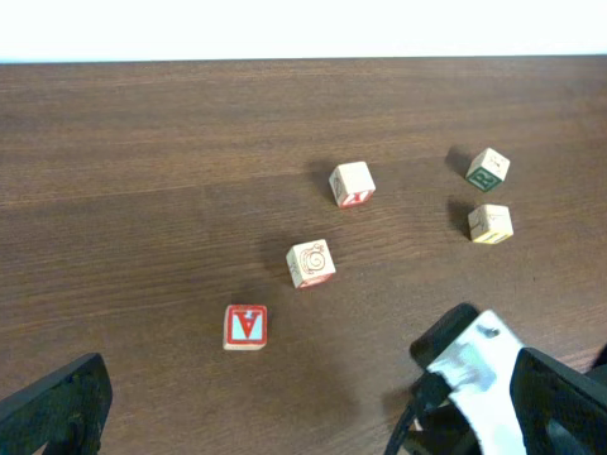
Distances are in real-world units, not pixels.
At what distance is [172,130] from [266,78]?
122 mm

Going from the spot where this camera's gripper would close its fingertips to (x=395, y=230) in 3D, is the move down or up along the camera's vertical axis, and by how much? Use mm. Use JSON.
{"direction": "up", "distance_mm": 31}

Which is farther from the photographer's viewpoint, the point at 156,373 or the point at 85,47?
the point at 85,47

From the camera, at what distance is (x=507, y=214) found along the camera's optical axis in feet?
1.37

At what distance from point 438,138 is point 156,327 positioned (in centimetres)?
36.5

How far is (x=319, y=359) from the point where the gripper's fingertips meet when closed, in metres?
0.26

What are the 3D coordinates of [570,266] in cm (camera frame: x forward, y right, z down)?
(45.4, 30.3, 4.4)

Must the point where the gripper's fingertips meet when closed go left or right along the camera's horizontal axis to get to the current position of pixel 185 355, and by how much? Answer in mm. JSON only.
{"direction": "left", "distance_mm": 94}

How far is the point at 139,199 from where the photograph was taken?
36.4 centimetres

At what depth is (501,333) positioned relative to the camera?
0.21 metres

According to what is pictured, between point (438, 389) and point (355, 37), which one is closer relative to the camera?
point (438, 389)

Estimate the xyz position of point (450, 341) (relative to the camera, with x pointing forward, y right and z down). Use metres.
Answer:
(0.209, 0.076, 0.059)

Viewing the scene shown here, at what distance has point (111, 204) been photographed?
1.170ft

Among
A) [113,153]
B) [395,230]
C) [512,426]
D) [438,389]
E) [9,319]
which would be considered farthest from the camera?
[395,230]

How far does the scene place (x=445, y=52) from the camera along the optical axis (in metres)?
0.54

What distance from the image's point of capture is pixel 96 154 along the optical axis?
1.214 ft

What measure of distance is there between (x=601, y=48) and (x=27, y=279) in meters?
0.81

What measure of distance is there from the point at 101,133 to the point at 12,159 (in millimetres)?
74

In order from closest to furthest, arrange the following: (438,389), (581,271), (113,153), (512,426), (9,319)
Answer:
(512,426) < (438,389) < (9,319) < (113,153) < (581,271)

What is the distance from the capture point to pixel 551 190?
0.49 metres

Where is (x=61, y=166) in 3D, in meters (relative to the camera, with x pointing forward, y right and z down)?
(0.359, -0.210, -0.053)

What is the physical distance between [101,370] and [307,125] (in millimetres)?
379

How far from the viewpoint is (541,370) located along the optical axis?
3.24 inches

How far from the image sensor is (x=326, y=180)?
0.42 metres

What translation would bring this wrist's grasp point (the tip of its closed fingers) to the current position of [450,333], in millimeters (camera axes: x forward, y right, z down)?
(117, 76, 21)

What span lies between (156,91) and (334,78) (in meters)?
0.20

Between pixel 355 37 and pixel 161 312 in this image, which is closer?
pixel 161 312
